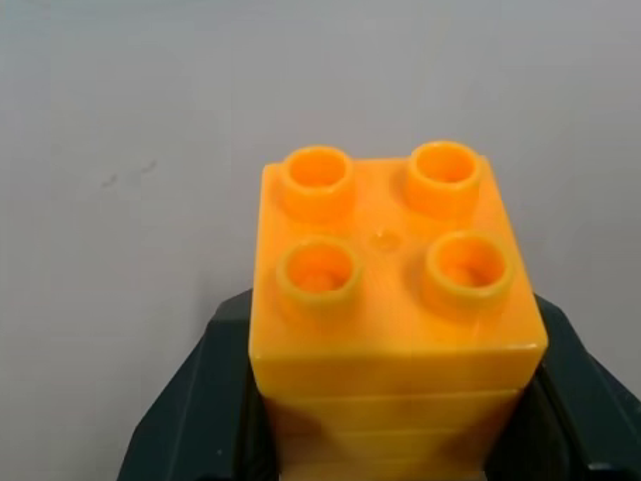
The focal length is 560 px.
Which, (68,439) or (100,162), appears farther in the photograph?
(100,162)

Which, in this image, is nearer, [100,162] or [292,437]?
[292,437]

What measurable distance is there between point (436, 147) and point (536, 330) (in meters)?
0.028

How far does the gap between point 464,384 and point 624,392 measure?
19 millimetres

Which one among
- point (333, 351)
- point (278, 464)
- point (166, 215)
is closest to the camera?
point (333, 351)

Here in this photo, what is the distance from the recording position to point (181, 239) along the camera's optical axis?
0.122 metres

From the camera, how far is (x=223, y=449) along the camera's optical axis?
58 mm

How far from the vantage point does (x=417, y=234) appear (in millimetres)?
72

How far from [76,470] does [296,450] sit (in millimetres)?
37

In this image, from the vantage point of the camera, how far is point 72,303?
0.110 m

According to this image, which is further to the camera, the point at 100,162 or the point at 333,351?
the point at 100,162

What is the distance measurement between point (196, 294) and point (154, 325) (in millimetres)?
10

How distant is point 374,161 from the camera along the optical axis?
0.082 m

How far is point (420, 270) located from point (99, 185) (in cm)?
9.5

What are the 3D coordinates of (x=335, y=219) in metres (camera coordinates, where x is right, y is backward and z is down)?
(0.002, -0.073, -0.003)

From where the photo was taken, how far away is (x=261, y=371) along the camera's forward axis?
0.062 metres

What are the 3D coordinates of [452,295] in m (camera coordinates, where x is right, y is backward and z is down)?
(0.014, -0.060, 0.006)

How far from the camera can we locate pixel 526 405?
6.7 centimetres

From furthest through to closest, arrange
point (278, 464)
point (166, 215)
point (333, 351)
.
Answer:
point (166, 215) → point (278, 464) → point (333, 351)

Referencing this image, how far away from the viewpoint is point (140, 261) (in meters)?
0.118

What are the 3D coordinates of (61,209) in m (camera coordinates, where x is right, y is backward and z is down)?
(-0.060, -0.129, -0.007)

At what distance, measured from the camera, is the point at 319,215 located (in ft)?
0.237

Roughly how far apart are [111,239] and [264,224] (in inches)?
2.46
